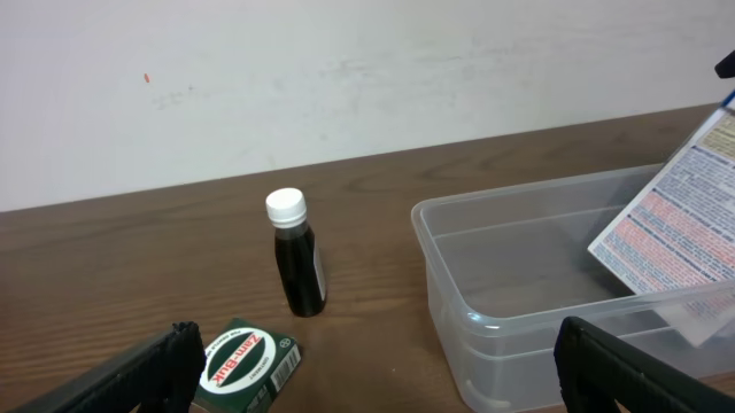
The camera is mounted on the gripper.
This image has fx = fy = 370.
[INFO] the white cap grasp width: 3 cm
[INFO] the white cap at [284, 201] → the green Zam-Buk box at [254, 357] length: 12 cm
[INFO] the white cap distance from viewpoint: 30 cm
